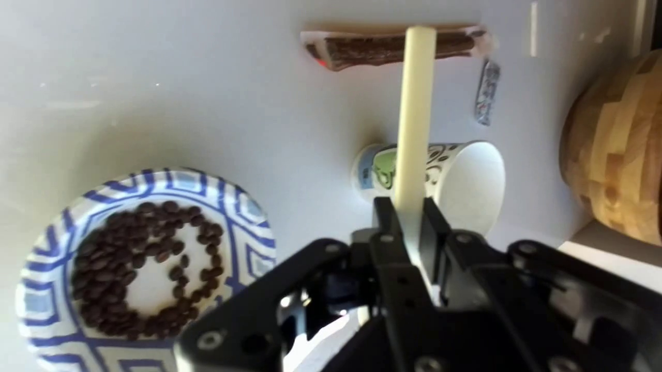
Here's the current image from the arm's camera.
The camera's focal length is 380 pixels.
### Could you estimate how far the spot at (355, 219) is from the camera?
14.7in

### closer one? the spot at (287, 295) / the spot at (540, 336)
the spot at (540, 336)

### Is it more than 5.4in from the camera to the spot at (31, 191)?
yes

### depth of the spot at (608, 302)
3.9in

### What's the z-distance of the spot at (98, 74) from the camera?
9.0in

### Work out how far the spot at (73, 245) is from the camera's viewpoint.
8.4in

### what is distance between the spot at (608, 302) and the spot at (355, 219)
11.0in

